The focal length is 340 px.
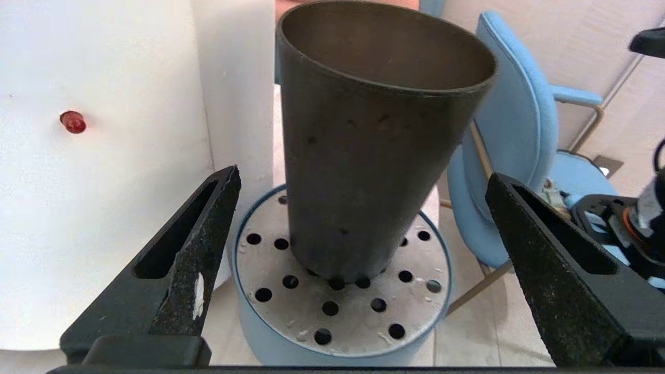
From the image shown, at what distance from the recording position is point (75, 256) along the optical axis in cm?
13.5

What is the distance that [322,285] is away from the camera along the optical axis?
170mm

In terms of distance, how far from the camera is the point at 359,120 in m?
0.099

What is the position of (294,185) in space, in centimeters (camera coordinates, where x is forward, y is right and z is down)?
(13.7, -1.5, -0.2)

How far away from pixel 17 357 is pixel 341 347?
174 millimetres

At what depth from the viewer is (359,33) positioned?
5.68 inches

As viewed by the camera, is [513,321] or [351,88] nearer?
[351,88]

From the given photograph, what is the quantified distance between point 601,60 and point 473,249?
0.683m

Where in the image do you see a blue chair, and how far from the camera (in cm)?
(514,130), 58.4 cm

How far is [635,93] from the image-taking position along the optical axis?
1.001 m

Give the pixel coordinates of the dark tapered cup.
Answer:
[374, 145]

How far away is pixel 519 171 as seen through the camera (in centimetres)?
58.7

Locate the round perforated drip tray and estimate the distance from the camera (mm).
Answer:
(337,322), 157 mm

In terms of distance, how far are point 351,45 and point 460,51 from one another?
0.145ft

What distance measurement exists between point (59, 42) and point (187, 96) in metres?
0.037

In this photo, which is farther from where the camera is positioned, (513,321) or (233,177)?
(513,321)

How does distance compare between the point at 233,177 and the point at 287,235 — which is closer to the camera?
the point at 233,177

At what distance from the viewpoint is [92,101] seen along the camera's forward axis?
100 mm

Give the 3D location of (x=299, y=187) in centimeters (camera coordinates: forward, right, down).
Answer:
(13.5, -1.3, -0.1)

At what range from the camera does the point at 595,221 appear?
0.383 m
